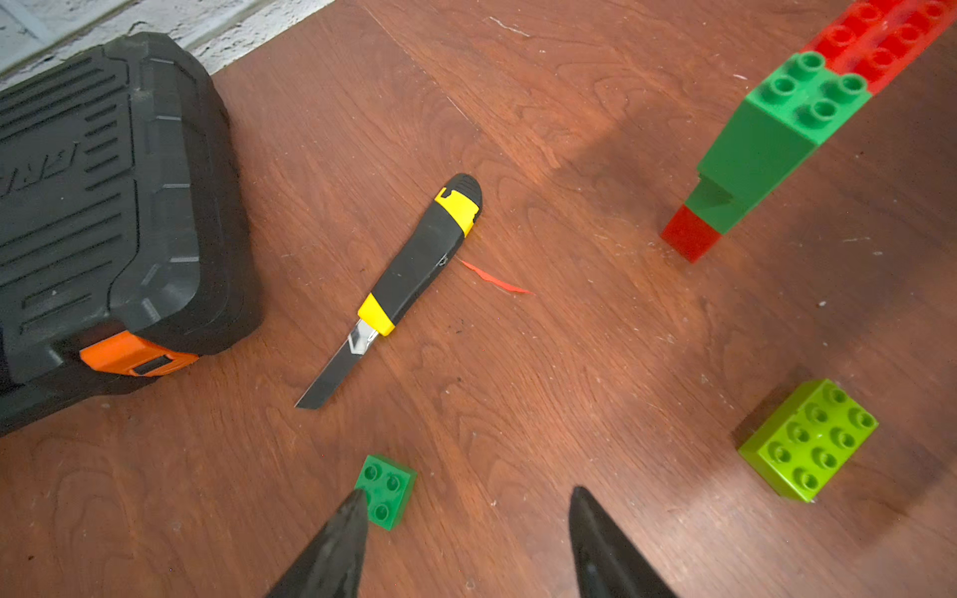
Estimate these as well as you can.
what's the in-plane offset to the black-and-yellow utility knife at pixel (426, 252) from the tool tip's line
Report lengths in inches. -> Left 1.4 in, then up 0.2 in.
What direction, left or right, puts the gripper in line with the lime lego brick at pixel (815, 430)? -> Right.
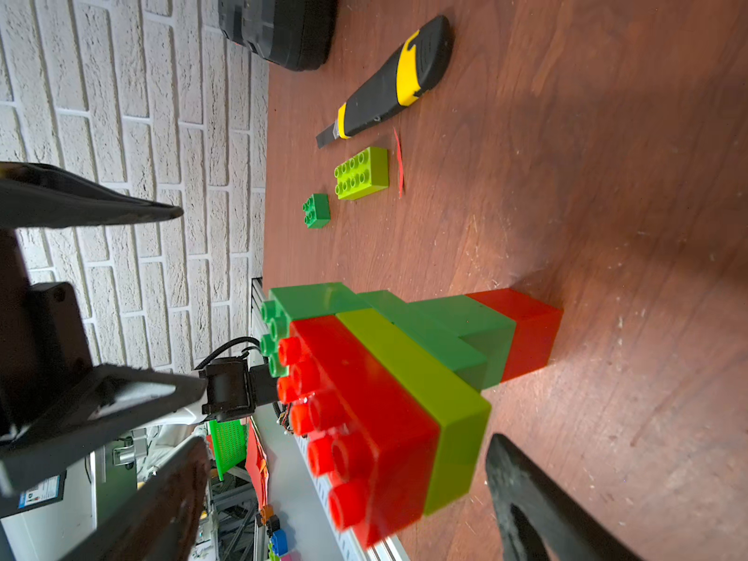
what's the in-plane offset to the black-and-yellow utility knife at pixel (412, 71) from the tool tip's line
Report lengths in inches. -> Right 1.6 in, then up 4.3 in.
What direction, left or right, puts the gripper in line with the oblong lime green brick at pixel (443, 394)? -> Right.
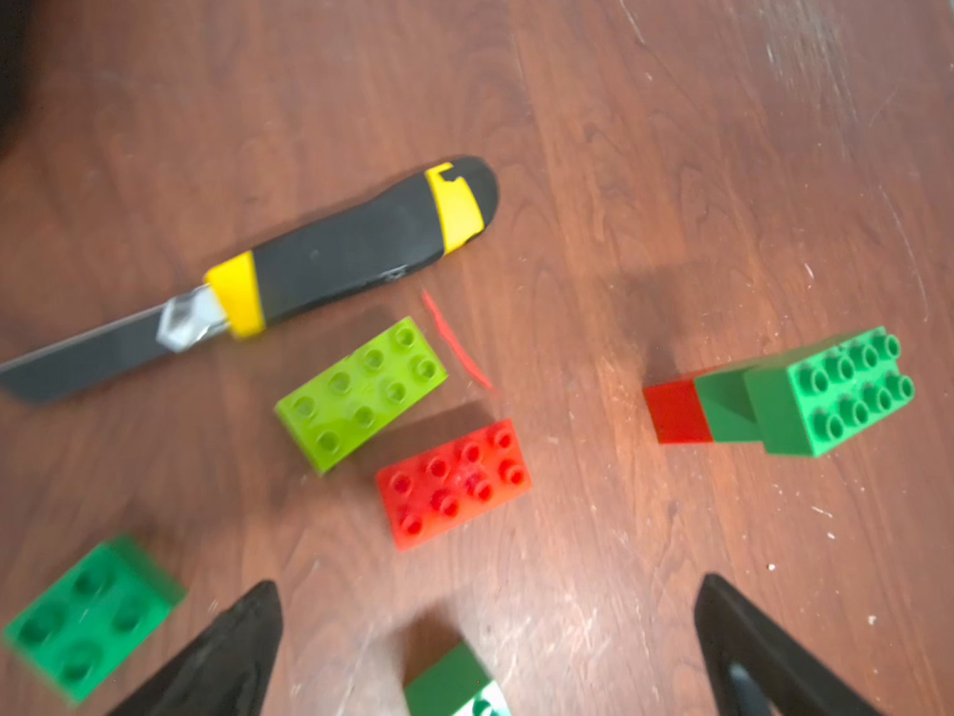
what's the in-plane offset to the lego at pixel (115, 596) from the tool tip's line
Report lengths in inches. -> Left 4.9 in, then down 1.7 in.
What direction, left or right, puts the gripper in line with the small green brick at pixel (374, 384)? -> Left.
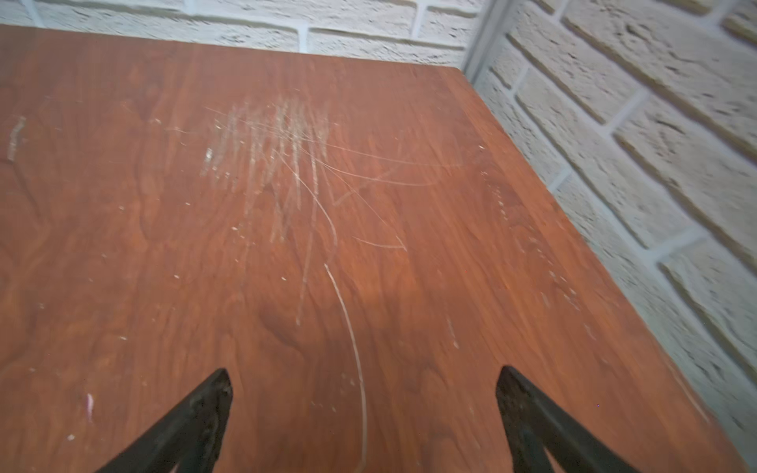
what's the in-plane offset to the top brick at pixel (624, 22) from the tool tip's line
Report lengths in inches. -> Right 10.2 in, then up 5.7 in.
